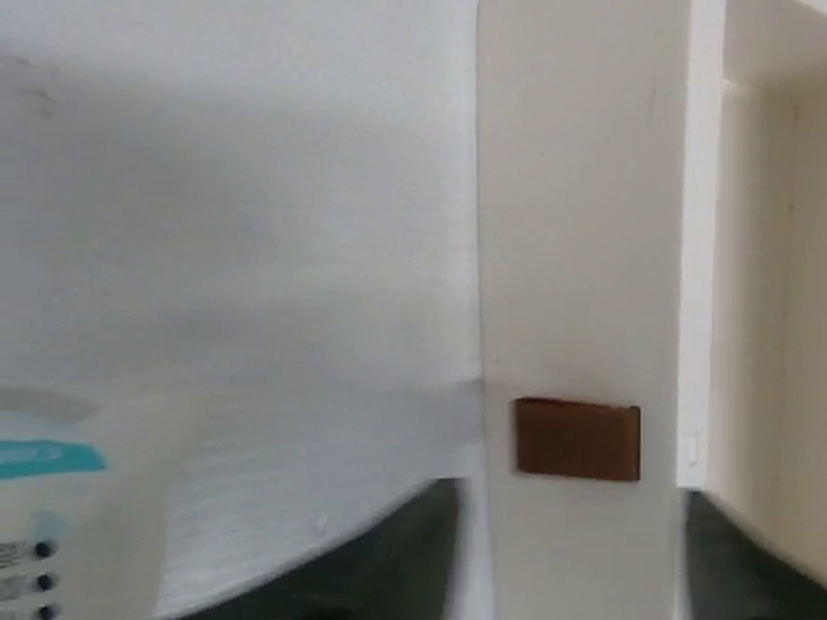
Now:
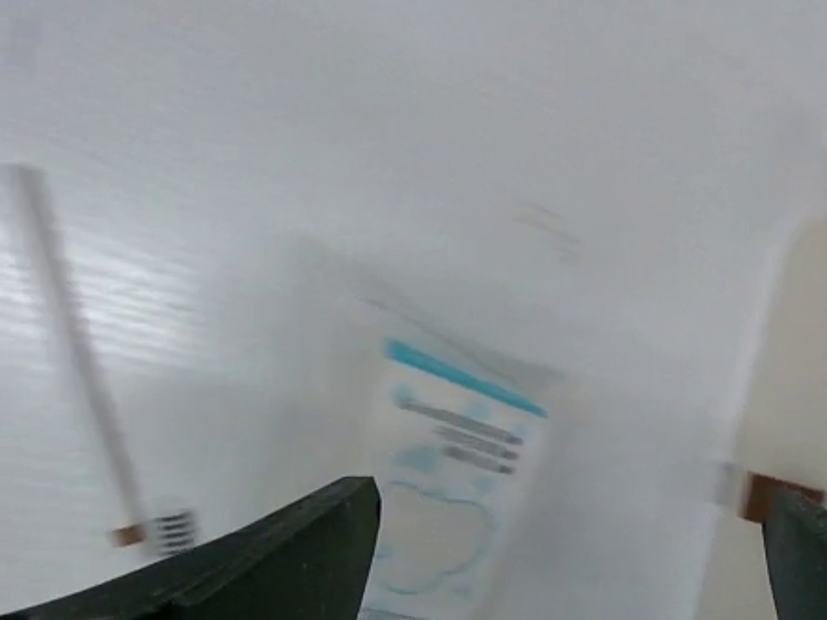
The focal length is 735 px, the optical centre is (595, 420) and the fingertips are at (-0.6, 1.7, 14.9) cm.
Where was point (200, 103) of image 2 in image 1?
out of view
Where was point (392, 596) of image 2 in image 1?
out of view
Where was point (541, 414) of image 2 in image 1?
[98, 466]
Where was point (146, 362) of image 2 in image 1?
out of view
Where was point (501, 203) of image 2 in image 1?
out of view
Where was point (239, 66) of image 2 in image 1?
out of view
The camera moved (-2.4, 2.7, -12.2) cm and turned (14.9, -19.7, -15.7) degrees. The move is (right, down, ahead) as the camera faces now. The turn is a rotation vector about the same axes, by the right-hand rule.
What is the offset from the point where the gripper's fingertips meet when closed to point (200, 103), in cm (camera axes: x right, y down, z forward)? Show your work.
In image 1: out of view, so can't triangulate
Depth ≈ 23.4 cm
Right of the camera ≈ -12.8 cm
Down from the camera ≈ -10.2 cm
From the fingertips = (right, down, depth) - fingertips = (-12.8, -10.2, 23.4) - (-0.6, 1.7, 14.9) = (-12.2, -11.9, 8.5) cm
Is that point where the fingertips would close? no
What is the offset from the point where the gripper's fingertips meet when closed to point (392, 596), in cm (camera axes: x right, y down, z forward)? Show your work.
In image 1: out of view, so can't triangulate
Depth ≈ 24.0 cm
Right of the camera = (x - centre x) * depth / focal length = (392 - 595) * 24.0 / 735 = -6.6 cm
Down from the camera = (y - centre y) * depth / focal length = (596 - 420) * 24.0 / 735 = 5.7 cm
From the fingertips = (right, down, depth) - fingertips = (-6.6, 5.7, 24.0) - (-0.6, 1.7, 14.9) = (-6.0, 4.0, 9.1) cm
Is that point where the fingertips would close? no
